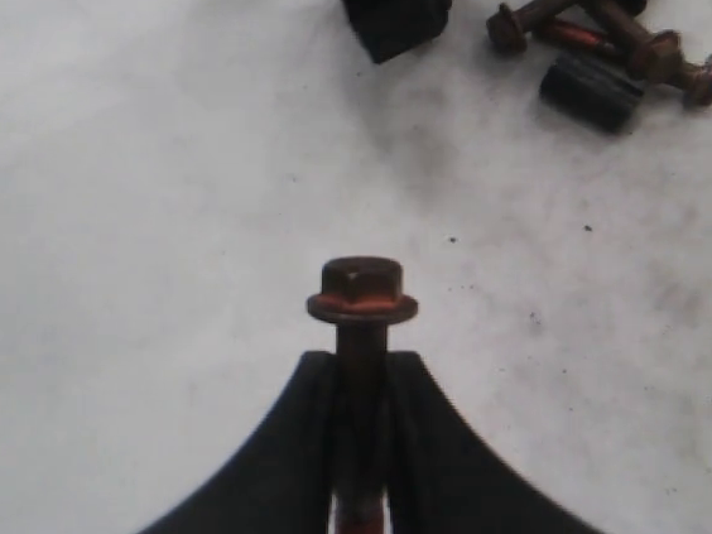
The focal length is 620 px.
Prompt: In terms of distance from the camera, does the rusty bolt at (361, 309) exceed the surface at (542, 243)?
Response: No

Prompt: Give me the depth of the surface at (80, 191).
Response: ~0.238 m

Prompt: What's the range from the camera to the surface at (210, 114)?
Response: ~0.246 m

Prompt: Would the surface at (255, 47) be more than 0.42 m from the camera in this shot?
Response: No

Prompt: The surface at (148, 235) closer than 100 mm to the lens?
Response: No

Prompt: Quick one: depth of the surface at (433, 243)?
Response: ~0.224 m

